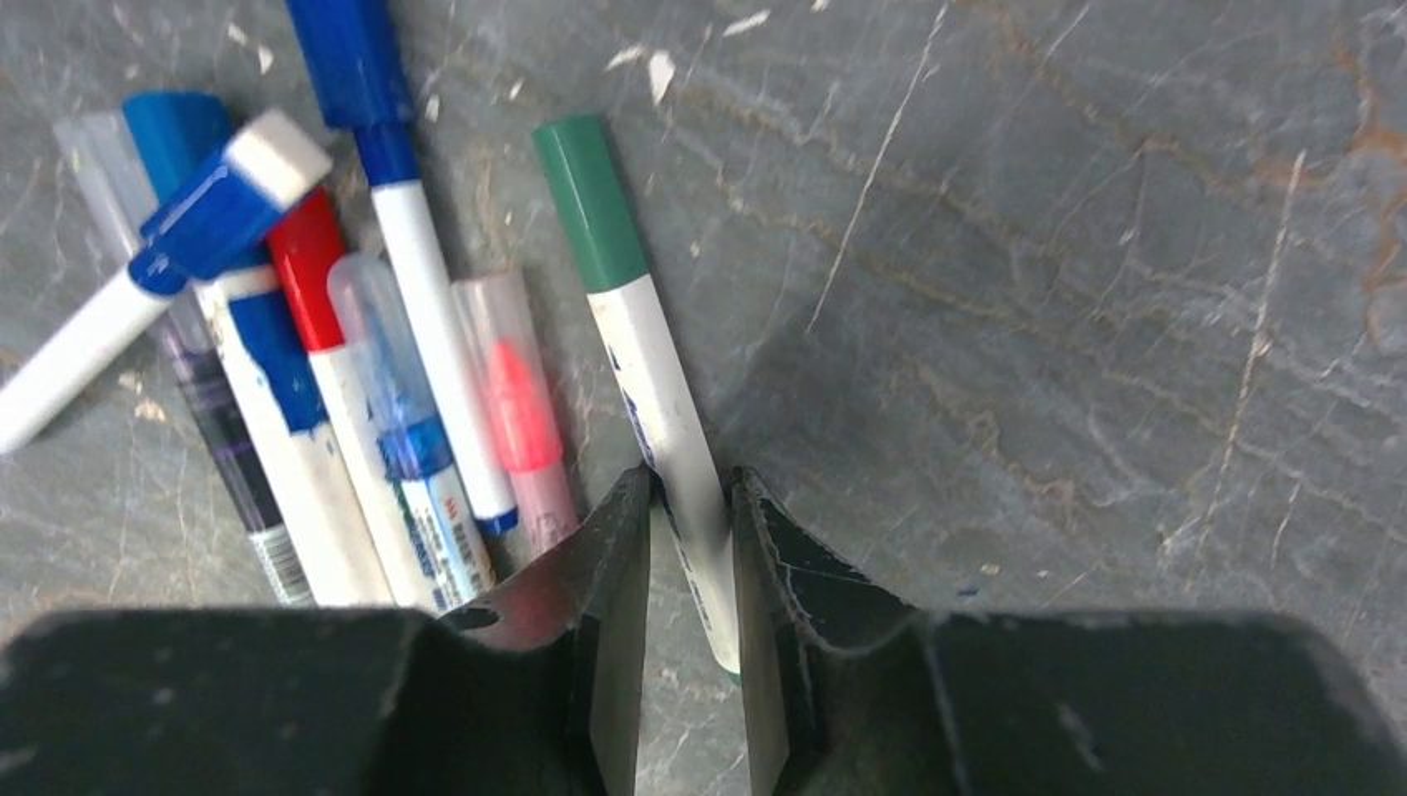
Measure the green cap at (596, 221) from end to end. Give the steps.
Physical size ≈ 3.0 cm
Edge pixels: (563, 120), (618, 287)
Size in the image = √((618 − 563)² + (287 − 120)²) = 176 px
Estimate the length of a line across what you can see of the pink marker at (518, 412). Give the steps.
Physical size ≈ 1.2 cm
Edge pixels: (491, 420), (550, 405)
Size in the image = √((550 − 491)² + (420 − 405)²) = 61 px
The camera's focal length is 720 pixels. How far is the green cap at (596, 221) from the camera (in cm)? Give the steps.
Depth = focal length × physical size / size in the image = 720 × 3.0 / 176 = 12.3 cm
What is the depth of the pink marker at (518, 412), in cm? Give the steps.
Depth = focal length × physical size / size in the image = 720 × 1.2 / 61 = 14.2 cm
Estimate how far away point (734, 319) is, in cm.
14.1
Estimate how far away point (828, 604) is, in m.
0.078
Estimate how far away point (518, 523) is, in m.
0.156
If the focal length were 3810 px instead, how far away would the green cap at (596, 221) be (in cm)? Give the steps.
Depth = focal length × physical size / size in the image = 3810 × 3.0 / 176 = 64.9 cm
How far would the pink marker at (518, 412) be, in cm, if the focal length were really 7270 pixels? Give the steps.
Depth = focal length × physical size / size in the image = 7270 × 1.2 / 61 = 143.0 cm
